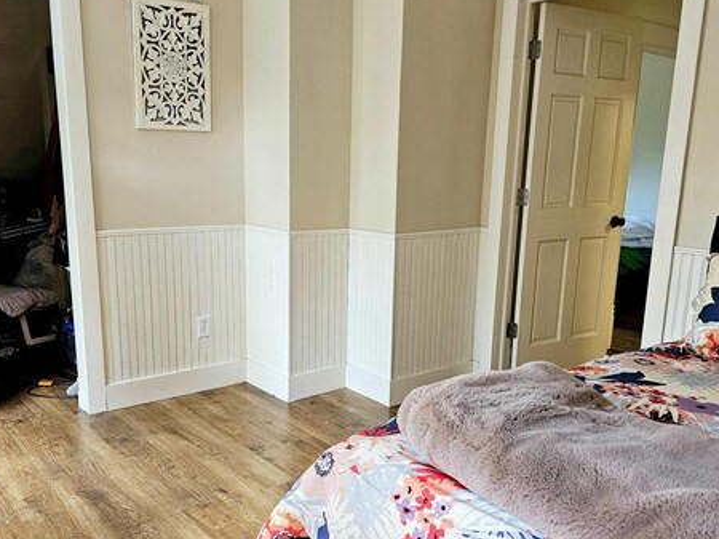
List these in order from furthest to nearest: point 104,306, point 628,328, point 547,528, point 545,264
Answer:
point 628,328
point 545,264
point 104,306
point 547,528

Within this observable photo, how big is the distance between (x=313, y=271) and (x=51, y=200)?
1.91 meters

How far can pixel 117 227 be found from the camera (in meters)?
3.16

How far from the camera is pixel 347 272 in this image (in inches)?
143

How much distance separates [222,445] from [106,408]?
2.40ft

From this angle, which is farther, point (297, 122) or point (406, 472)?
point (297, 122)

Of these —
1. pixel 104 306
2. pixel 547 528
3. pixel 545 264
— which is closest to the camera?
pixel 547 528

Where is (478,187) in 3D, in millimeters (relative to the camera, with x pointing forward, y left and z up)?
(3676, -637, 434)

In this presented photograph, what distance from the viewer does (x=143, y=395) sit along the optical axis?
3344 mm

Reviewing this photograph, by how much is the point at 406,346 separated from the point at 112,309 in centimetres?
151

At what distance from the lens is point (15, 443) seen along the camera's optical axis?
282 cm

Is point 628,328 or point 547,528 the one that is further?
point 628,328

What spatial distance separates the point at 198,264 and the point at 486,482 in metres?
2.56

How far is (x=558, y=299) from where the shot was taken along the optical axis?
3931 mm

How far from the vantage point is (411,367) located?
3544 mm

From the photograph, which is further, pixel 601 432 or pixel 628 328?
pixel 628 328

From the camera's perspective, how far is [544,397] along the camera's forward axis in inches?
56.4

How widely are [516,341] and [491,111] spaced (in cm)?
126

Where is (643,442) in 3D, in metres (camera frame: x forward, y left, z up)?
(1.29, -0.54, -0.33)

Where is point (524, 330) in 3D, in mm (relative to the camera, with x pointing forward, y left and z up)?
(3781, -921, -345)

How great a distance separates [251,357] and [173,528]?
1529 mm

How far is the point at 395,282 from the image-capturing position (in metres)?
3.38

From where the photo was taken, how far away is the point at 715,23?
9.10 feet
